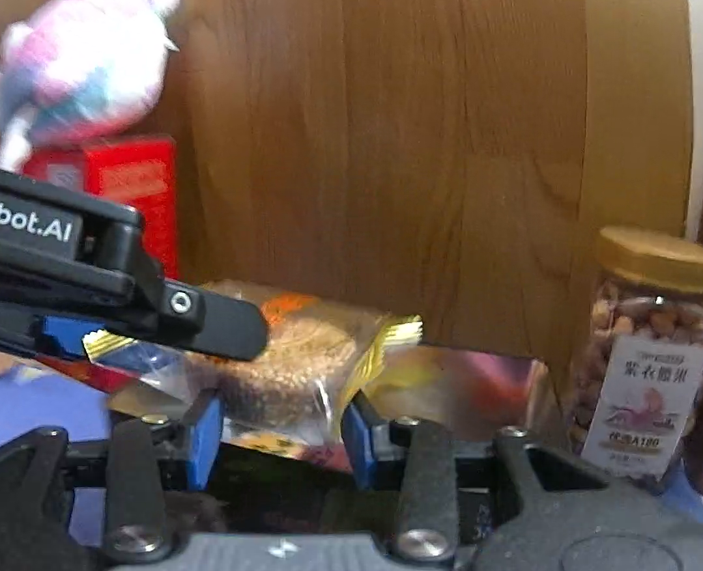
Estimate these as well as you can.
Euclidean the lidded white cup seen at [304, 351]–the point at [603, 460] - not in the image
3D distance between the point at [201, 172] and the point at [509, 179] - 25.2 cm
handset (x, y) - no handset in this image
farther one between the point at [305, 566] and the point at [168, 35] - the point at [168, 35]
